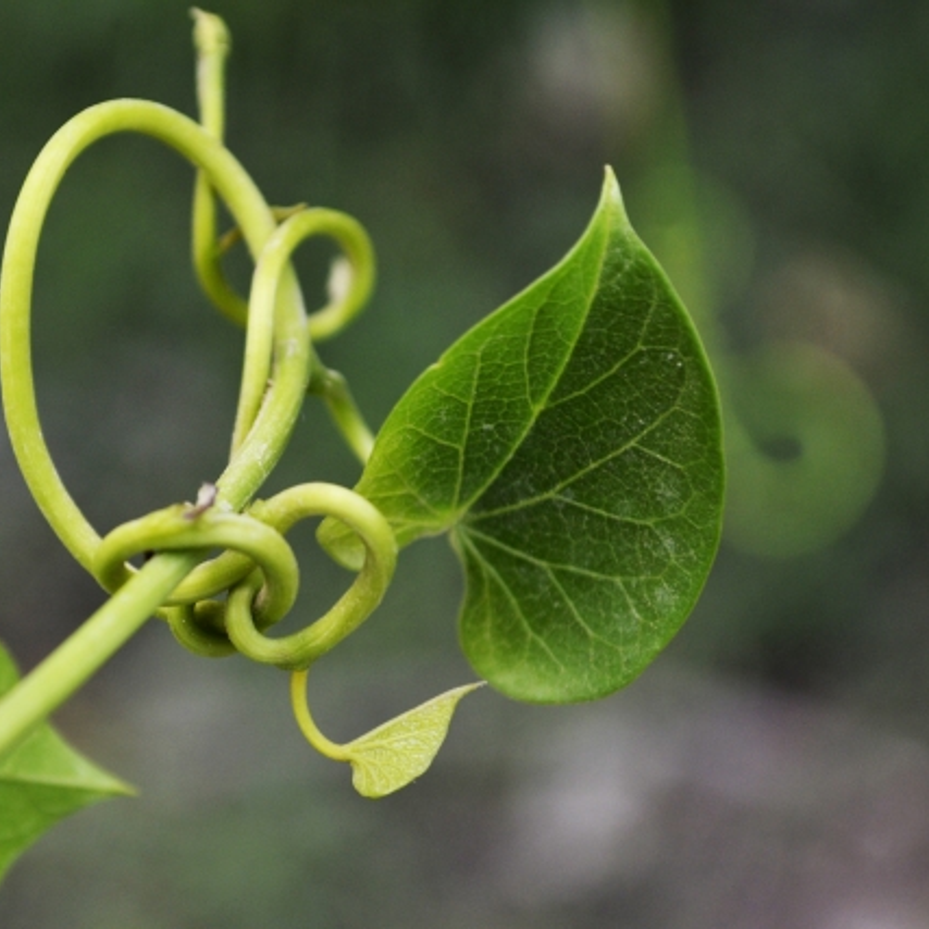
Query: Checking: how far is the point at (x=653, y=440) from my camera right now? I need it in centimeters. A rough figure will do. Number only.
Result: 18
Query: Give me the depth of the point at (x=677, y=436). I need it in centimeters. A rough figure will do. Number only.
Result: 17
Query: Please give distance of the point at (x=575, y=627) from the green leaf seen at (x=562, y=471). I need it in centimeters. A rough figure will do. Number only.
Result: 2
